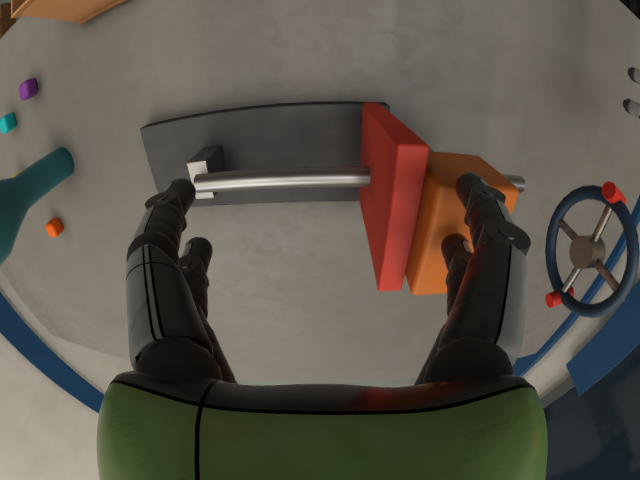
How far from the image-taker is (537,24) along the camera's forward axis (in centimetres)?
18.2

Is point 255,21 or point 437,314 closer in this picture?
point 255,21

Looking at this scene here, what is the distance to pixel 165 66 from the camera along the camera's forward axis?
0.24m

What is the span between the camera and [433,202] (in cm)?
14.2

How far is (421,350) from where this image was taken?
0.60 metres

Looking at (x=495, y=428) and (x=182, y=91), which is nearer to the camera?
(x=495, y=428)

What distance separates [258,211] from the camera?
1.198ft

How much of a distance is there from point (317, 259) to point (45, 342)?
225.0 centimetres

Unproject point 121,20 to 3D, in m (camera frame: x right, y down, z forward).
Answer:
(-0.247, -0.273, 0.190)

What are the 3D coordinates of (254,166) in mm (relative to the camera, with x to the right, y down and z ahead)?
(-77, -86, 302)

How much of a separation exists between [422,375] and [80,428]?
2.78 meters

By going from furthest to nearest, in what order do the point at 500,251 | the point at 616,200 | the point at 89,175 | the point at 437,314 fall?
the point at 437,314, the point at 89,175, the point at 616,200, the point at 500,251

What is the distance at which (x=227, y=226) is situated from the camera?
0.38 meters

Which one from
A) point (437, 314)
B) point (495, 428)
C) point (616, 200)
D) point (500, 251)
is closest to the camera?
point (495, 428)

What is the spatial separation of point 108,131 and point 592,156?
770mm

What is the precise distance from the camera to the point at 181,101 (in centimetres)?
26.9

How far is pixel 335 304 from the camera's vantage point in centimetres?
48.3

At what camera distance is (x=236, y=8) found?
20.6 centimetres

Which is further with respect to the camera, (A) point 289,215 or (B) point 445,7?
(A) point 289,215

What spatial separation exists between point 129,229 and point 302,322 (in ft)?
1.21

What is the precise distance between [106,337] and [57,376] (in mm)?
1566

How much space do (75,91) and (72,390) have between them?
2.39 meters

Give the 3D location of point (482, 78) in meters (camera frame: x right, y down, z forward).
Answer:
(0.196, -0.194, 0.243)
